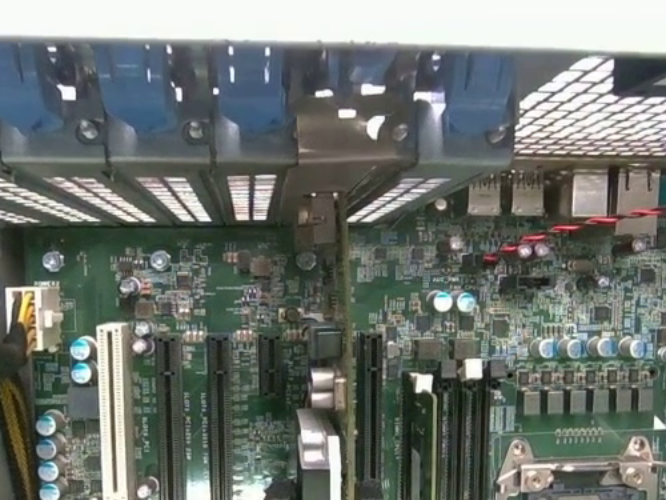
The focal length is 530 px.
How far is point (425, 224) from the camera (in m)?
0.219
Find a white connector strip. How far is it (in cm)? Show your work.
Pixel: (113, 335)
Opposite edges: (101, 433), (134, 432)
Apparent size = √((134 - 101)² + (433 - 432)²) = 33 px
True size ≈ 1.3 cm
Distance = focal length · true size / apparent size = 530 · 1.3 / 33 = 20.9 cm
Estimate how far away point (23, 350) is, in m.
0.167
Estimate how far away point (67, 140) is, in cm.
10.2
